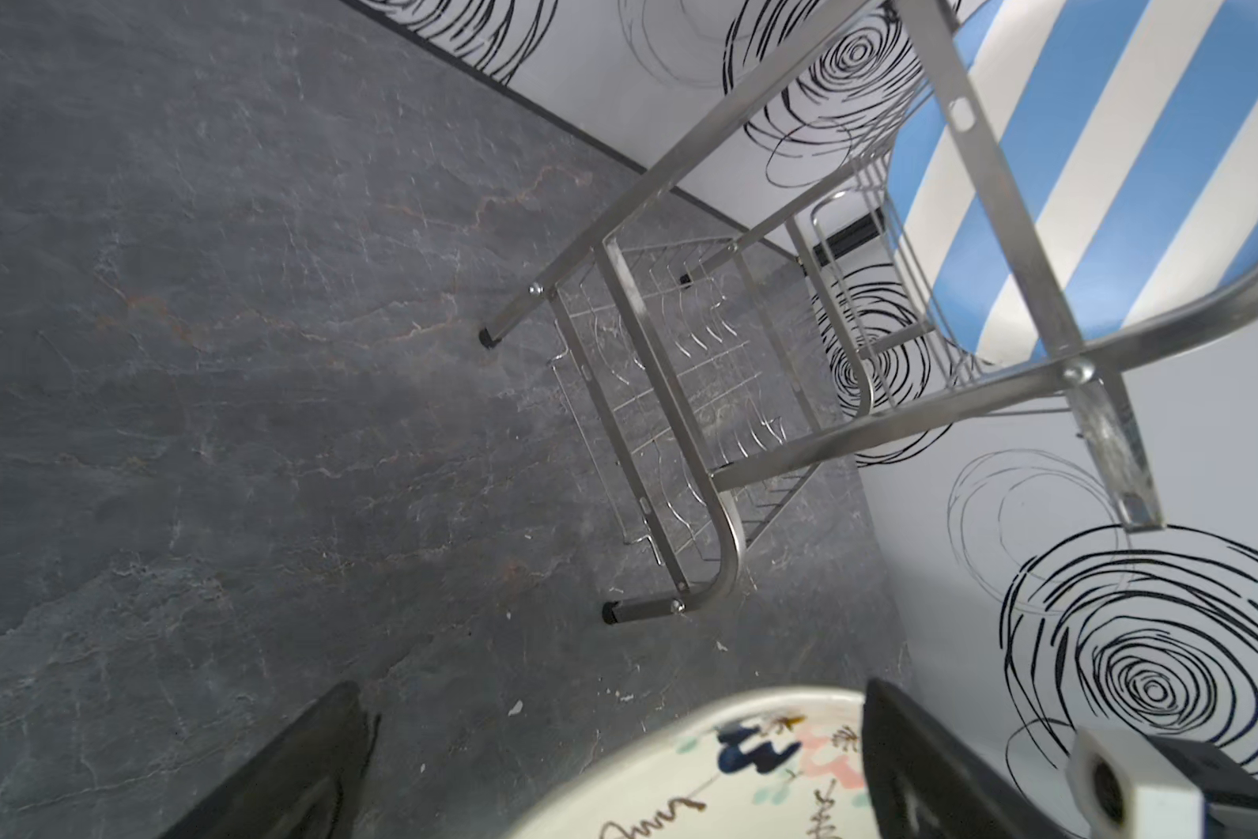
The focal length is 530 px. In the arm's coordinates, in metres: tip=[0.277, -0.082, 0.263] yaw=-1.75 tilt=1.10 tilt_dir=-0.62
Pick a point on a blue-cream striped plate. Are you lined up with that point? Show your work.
Blue-cream striped plate: pixel (1096, 150)
Where the gripper would land if lowered vertically: (278, 701)
Error right in the picture ≈ 0.246 m
Error up in the picture ≈ 0.237 m
Picture right, in the arm's axes = (cos(yaw), sin(yaw)) = (cos(-1.75), sin(-1.75)) = (-0.178, -0.984)
Picture up, in the arm's axes = (-sin(yaw), cos(yaw)) = (0.984, -0.178)
Move = error right · picture right + error up · picture up = 0.246 · (-0.178, -0.984) + 0.237 · (0.984, -0.178) = (0.189, -0.284) m
Target = tip + move = (0.277, -0.082) + (0.189, -0.284) = (0.466, -0.366) m
Distance to move = √(0.189² + (-0.284)²) = 0.341 m
Lined up (within 0.02 m)? 0.341 ≥ 0.02, so no
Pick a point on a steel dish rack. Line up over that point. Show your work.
Steel dish rack: pixel (685, 428)
Where the gripper would land if lowered vertically: (278, 701)
Error right in the picture ≈ 0.151 m
Error up in the picture ≈ 0.133 m
Picture right, in the arm's axes = (cos(yaw), sin(yaw)) = (cos(-1.75), sin(-1.75)) = (-0.178, -0.984)
Picture up, in the arm's axes = (-sin(yaw), cos(yaw)) = (0.984, -0.178)
Move = error right · picture right + error up · picture up = 0.151 · (-0.178, -0.984) + 0.133 · (0.984, -0.178) = (0.104, -0.172) m
Target = tip + move = (0.277, -0.082) + (0.104, -0.172) = (0.381, -0.254) m
Distance to move = √(0.104² + (-0.172)²) = 0.201 m
Lined up before moving (within 0.02 m)? 0.201 ≥ 0.02, so no
